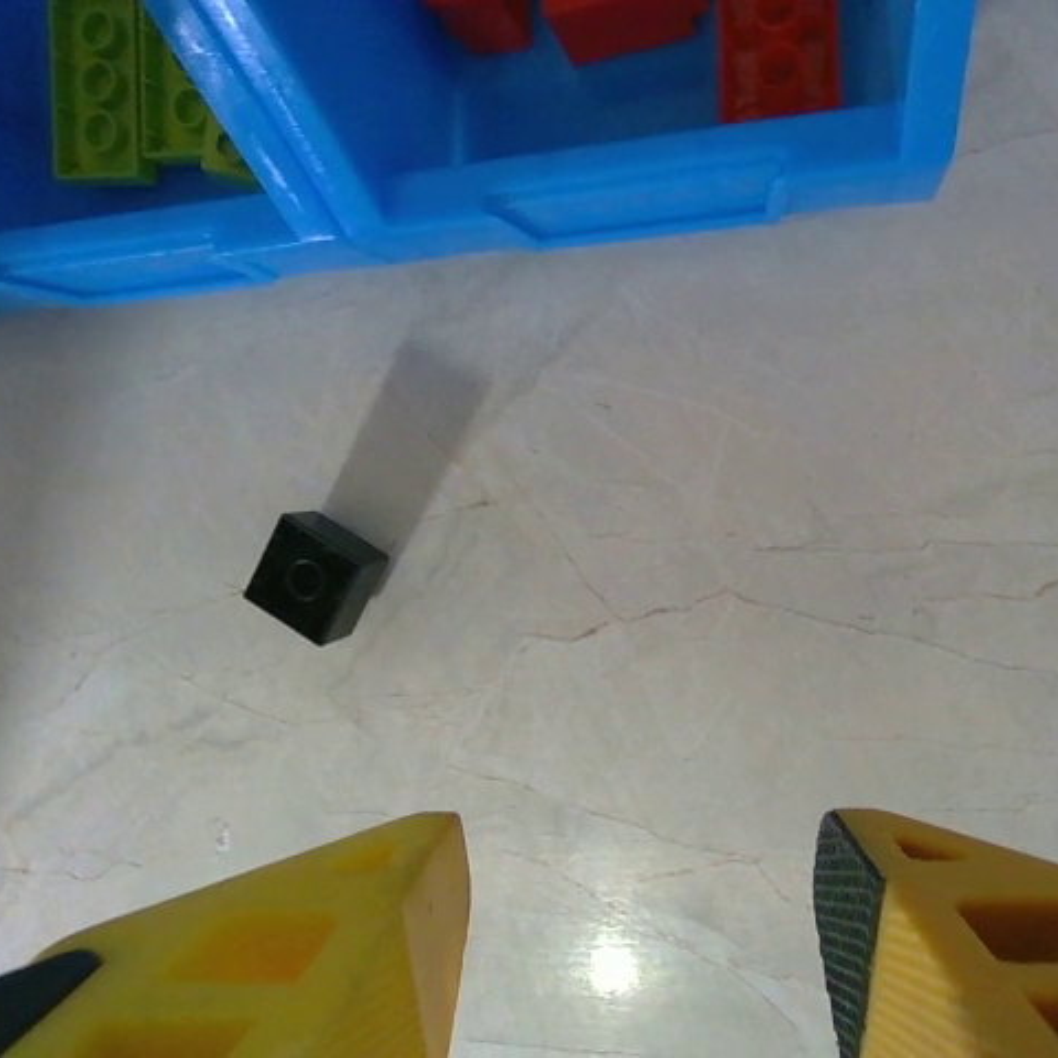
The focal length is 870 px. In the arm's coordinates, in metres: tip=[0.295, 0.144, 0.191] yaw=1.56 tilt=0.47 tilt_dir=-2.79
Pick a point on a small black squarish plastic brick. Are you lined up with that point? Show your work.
Small black squarish plastic brick: pixel (318, 574)
Where the gripper would land: (744, 631)
Gap right in the image ≈ -0.131 m
Gap up in the image ≈ 0.020 m
Image right, in the arm's axes = (cos(yaw), sin(yaw)) = (cos(1.56), sin(1.56)) = (0.011, 1.000)
Image up, in the arm's axes = (-sin(yaw), cos(yaw)) = (-1.000, 0.011)
Move = gap right · image right + gap up · image up = -0.131 · (0.011, 1.000) + 0.020 · (-1.000, 0.011) = (-0.021, -0.131) m
Target = tip + move = (0.295, 0.144) + (-0.021, -0.131) = (0.274, 0.013) m
Distance to move = √((-0.021)² + (-0.131)²) = 0.133 m
Lined up (within 0.02 m)? 0.133 ≥ 0.02, so no
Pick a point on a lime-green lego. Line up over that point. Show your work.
Lime-green lego: pixel (89, 42)
Where the gripper would land: (744, 631)
Gap right in the image ≈ -0.210 m
Gap up in the image ≈ 0.195 m
Image right, in the arm's axes = (cos(yaw), sin(yaw)) = (cos(1.56), sin(1.56)) = (0.011, 1.000)
Image up, in the arm's axes = (-sin(yaw), cos(yaw)) = (-1.000, 0.011)
Move = gap right · image right + gap up · image up = -0.210 · (0.011, 1.000) + 0.195 · (-1.000, 0.011) = (-0.197, -0.208) m
Target = tip + move = (0.295, 0.144) + (-0.197, -0.208) = (0.098, -0.064) m
Distance to move = √((-0.197)² + (-0.208)²) = 0.286 m
Lined up before the move (within 0.02 m)? 0.286 ≥ 0.02, so no
